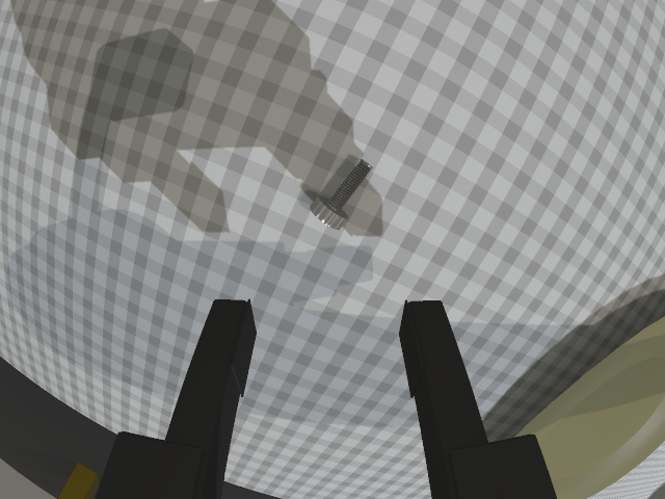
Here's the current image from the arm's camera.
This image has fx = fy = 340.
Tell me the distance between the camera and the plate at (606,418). 7.4 inches.
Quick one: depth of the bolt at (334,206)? I'd estimate 4.9 inches.
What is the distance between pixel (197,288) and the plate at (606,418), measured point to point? They're about 12.3 inches apart.
